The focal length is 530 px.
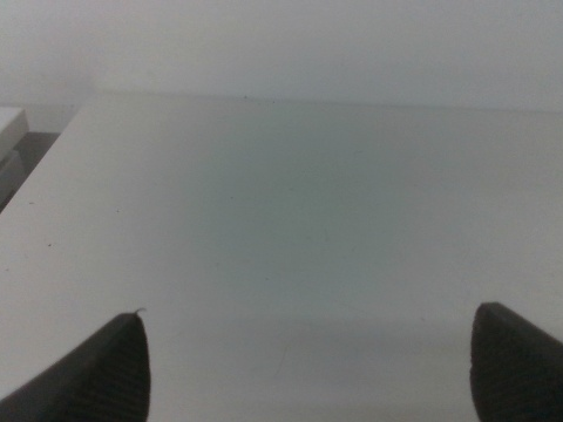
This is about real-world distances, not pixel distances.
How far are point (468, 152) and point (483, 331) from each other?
442 millimetres

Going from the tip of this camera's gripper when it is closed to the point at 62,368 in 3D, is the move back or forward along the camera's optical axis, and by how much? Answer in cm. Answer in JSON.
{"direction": "back", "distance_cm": 2.7}

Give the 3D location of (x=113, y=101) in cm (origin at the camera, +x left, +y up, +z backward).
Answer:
(18.4, 12.0, -59.0)

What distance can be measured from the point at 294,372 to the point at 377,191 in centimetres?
20.3

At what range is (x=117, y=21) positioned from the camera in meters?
0.564

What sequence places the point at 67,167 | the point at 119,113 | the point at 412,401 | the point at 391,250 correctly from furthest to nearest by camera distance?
the point at 119,113, the point at 67,167, the point at 391,250, the point at 412,401

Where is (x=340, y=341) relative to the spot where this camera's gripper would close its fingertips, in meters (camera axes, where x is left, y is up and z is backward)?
(-0.028, -0.049, -0.198)

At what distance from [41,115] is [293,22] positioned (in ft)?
1.024

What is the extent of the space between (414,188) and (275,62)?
22.5 centimetres

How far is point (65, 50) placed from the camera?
58.4 centimetres

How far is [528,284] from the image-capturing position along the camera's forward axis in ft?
1.193

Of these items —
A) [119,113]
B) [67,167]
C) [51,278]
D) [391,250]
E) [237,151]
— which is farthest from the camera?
[119,113]

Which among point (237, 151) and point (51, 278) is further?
point (237, 151)

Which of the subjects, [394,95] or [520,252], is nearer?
[520,252]

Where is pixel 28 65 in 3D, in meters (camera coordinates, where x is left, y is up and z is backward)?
(0.277, 0.160, -0.594)

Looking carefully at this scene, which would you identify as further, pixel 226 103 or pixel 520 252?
pixel 226 103

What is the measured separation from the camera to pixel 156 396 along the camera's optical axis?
0.928 ft

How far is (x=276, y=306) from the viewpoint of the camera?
33.9 cm

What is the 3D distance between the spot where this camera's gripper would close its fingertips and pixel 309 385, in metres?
0.185

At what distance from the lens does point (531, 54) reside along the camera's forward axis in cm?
57.4

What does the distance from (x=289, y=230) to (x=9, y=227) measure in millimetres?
204

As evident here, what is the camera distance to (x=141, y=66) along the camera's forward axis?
1.939ft

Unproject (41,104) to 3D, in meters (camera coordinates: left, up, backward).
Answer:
(0.275, 0.122, -0.622)

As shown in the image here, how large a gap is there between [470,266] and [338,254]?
95mm

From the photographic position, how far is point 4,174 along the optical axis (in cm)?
51.5

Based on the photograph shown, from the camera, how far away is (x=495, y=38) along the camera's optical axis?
56.4cm

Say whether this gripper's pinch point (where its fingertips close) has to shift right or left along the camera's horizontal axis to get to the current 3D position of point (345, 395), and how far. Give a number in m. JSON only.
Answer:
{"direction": "right", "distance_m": 0.027}
